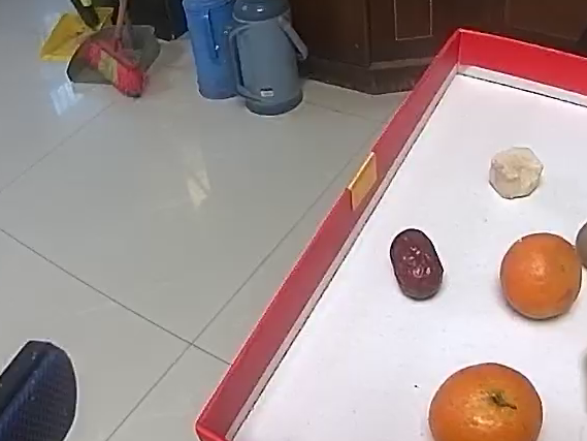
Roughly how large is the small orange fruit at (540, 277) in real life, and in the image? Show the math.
Physical size ≈ 3.1 cm
Edges: (540, 232), (540, 318)
Apparent size = 318 - 232 = 86 px
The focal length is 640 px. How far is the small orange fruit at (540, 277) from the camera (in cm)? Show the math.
Depth = focal length * physical size / apparent size = 640 * 3.1 / 86 = 23.1 cm
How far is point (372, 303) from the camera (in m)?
0.238
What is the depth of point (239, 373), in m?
0.194
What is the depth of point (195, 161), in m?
1.589
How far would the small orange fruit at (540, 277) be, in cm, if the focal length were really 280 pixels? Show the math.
Depth = focal length * physical size / apparent size = 280 * 3.1 / 86 = 10.1 cm
